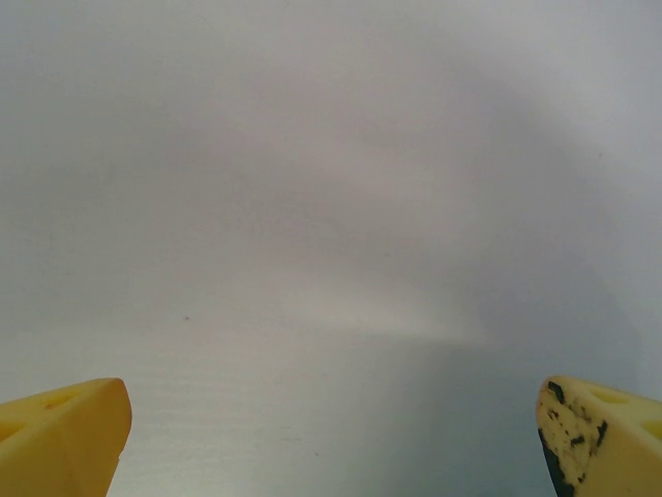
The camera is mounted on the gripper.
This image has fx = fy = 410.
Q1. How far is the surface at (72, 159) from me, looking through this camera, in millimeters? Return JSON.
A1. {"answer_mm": 137}

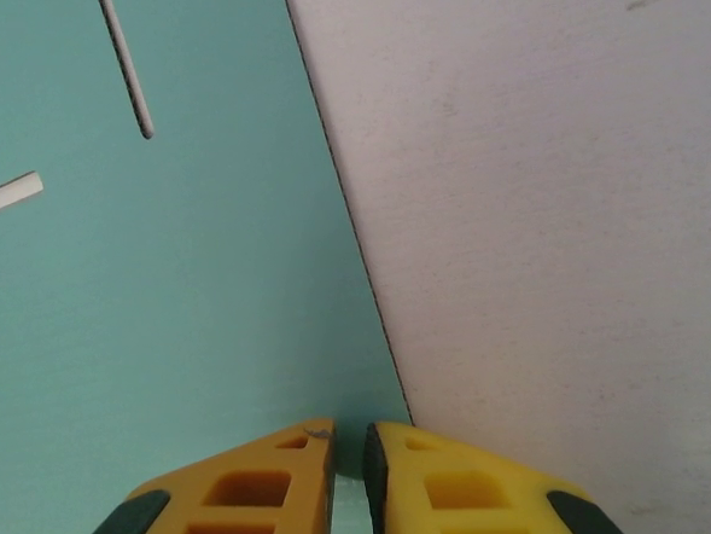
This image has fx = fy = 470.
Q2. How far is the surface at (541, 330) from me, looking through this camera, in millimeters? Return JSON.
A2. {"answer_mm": 77}

